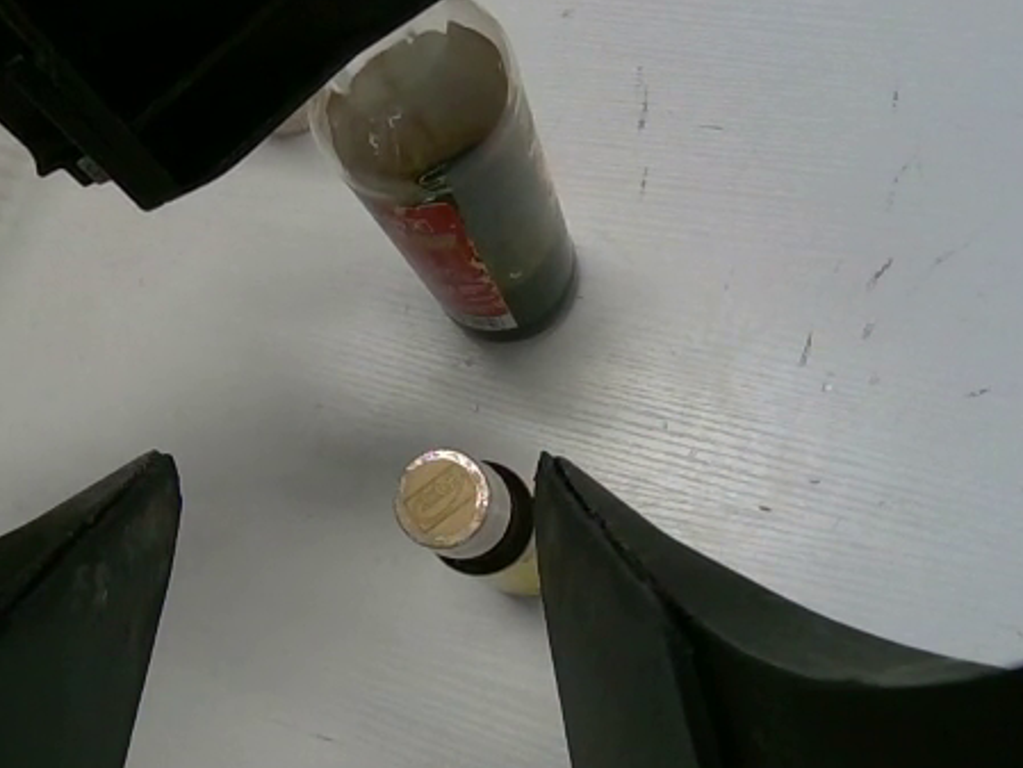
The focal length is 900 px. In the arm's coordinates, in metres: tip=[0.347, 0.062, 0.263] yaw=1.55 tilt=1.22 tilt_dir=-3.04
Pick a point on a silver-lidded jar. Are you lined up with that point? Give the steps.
Silver-lidded jar: at (465, 507)
Going straight down, the gripper lands at: (489, 553)
Offset right in the image ≈ -0.003 m
Offset up in the image ≈ 0.011 m
Image right, in the arm's axes = (cos(yaw), sin(yaw)) = (cos(1.55), sin(1.55)) = (0.021, 1.000)
Image up, in the arm's axes = (-sin(yaw), cos(yaw)) = (-1.000, 0.021)
Move = offset right × image right + offset up × image up = -0.003 × (0.021, 1.000) + 0.011 × (-1.000, 0.021) = (-0.011, -0.003) m
Target = tip + move = (0.347, 0.062) + (-0.011, -0.003) = (0.336, 0.059) m
Length of the move = √((-0.011)² + (-0.003)²) = 0.011 m
Lined up (within 0.02 m)? 0.011 < 0.02, so yes
